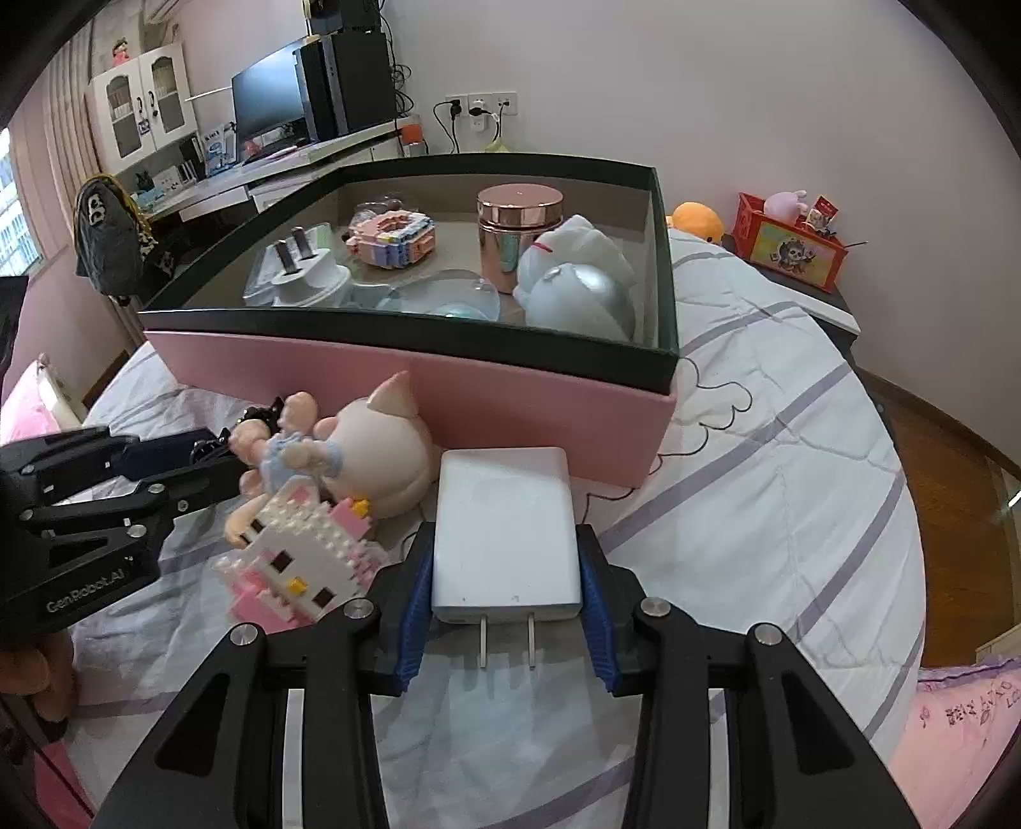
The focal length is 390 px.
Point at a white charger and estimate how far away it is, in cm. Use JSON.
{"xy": [505, 551], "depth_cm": 10.2}
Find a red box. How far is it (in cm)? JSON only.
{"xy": [796, 251], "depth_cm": 77.7}
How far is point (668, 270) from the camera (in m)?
0.124
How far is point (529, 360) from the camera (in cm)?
10.6
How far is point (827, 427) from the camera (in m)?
0.142
